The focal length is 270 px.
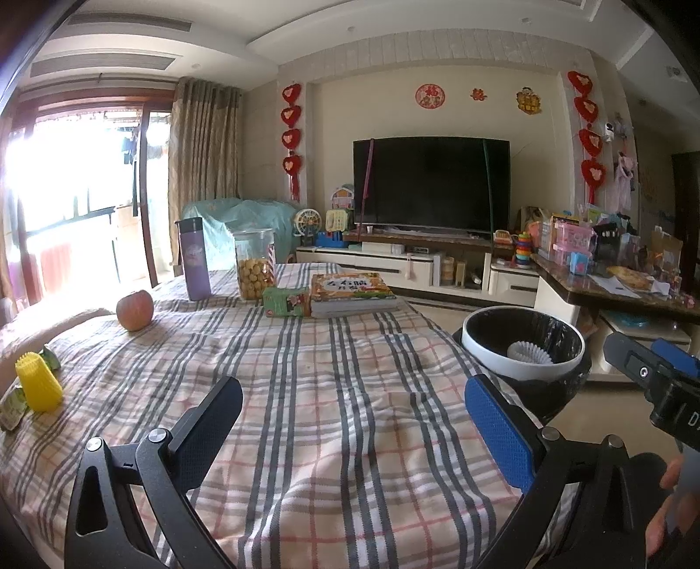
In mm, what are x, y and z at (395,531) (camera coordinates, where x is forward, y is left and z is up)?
(134, -29, -159)

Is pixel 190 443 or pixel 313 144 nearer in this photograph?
pixel 190 443

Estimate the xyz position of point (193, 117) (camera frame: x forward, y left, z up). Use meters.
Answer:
(1.817, 1.558, 1.790)

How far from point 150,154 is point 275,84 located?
1559 mm

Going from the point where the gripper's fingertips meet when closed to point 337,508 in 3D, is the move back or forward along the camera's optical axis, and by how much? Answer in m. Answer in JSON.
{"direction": "forward", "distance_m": 0.023}

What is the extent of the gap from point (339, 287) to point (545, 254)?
1.224 meters

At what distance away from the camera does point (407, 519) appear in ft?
0.469

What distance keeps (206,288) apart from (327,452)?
0.528 metres

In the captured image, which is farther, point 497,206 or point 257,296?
point 497,206

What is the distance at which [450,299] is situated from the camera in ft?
5.925

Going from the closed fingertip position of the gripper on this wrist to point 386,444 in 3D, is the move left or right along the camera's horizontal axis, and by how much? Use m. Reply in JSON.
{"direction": "right", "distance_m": 0.030}

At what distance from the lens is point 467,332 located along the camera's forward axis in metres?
0.353

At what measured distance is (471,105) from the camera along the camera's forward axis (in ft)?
5.165

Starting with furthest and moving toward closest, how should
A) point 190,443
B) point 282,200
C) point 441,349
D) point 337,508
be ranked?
point 282,200 > point 441,349 > point 337,508 > point 190,443

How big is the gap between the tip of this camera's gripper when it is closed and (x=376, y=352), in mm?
226

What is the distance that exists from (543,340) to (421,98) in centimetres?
219.9

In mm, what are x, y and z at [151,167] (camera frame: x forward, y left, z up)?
(1921, 2063, 1361)

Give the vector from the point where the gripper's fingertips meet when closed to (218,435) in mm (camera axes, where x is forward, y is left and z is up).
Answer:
(-57, 45, -10)

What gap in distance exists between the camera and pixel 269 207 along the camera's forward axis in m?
2.235

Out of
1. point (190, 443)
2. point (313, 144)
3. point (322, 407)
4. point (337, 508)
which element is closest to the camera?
point (190, 443)

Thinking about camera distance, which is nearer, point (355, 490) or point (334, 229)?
point (355, 490)

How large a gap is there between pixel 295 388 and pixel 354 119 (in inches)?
95.31

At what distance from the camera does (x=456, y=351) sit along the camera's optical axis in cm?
32.7

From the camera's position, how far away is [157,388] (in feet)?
0.876

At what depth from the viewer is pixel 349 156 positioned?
214.3 centimetres

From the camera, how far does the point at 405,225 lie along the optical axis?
1.961m

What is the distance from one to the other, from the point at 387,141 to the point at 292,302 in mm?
1833
